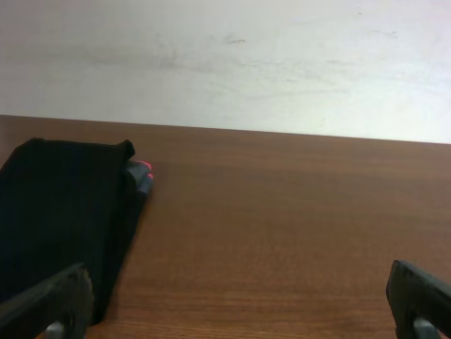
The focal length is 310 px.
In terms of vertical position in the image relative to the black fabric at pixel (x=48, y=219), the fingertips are further down.
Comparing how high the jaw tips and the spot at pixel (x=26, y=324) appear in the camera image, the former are higher.
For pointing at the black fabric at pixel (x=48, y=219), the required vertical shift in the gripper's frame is down.
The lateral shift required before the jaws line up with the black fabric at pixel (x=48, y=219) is 20.0 centimeters to the left.
